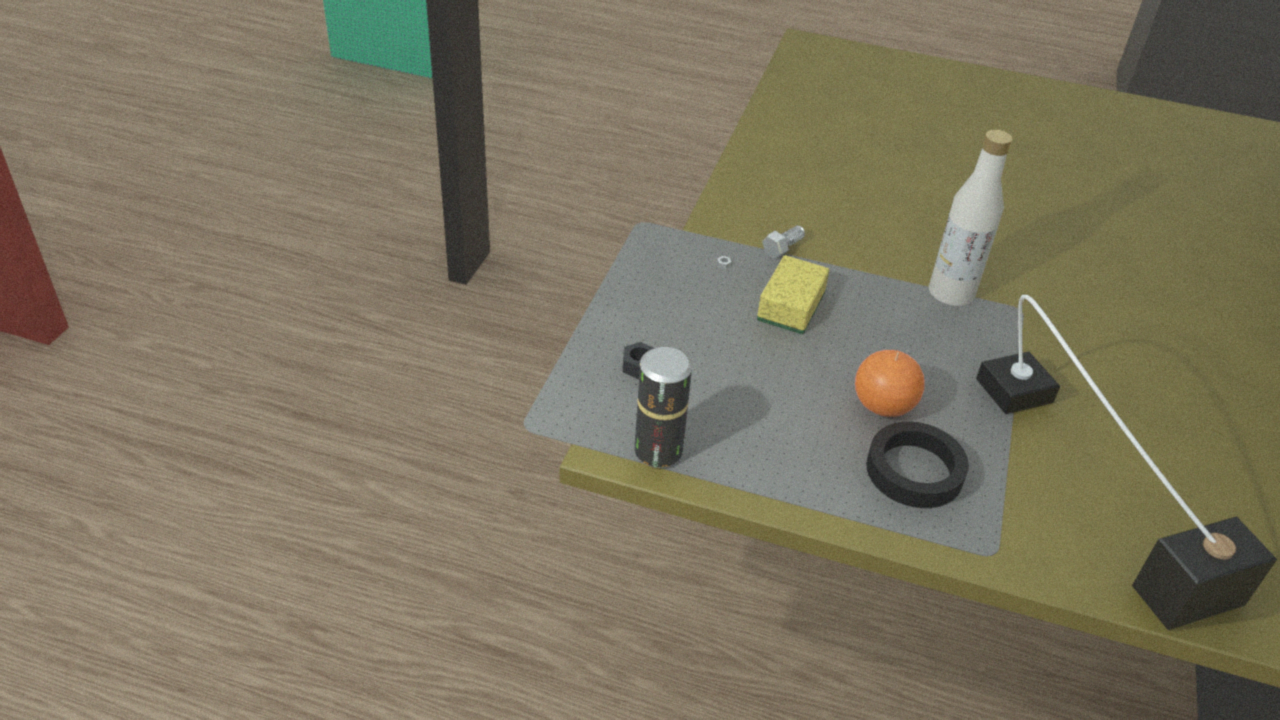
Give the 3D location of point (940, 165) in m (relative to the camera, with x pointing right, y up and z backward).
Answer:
(0.452, 0.293, -1.701)

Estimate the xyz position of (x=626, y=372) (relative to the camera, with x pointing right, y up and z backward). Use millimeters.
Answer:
(-16, -15, -1322)

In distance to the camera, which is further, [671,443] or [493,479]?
[493,479]

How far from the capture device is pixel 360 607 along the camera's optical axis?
2.089 m

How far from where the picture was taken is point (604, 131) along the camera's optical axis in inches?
132.81

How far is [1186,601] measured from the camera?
1.060m

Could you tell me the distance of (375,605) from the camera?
2.094 metres

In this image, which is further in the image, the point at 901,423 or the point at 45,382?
the point at 45,382

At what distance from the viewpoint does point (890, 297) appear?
1456 millimetres

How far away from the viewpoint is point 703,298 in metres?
1.435

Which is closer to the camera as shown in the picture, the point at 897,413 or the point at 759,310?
the point at 897,413

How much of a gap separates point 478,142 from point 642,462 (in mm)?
1602

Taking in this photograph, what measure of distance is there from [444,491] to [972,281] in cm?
125.7

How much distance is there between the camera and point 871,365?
1263 mm

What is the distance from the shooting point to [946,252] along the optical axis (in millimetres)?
1414

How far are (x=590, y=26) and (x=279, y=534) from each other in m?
2.299

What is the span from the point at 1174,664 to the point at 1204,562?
46.74 inches
